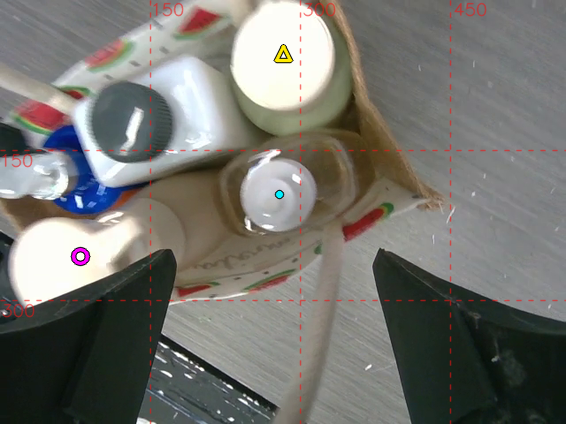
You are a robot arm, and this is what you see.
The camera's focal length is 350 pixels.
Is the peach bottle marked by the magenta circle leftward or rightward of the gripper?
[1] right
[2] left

2

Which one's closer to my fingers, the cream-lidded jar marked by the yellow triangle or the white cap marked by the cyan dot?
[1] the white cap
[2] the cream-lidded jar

1

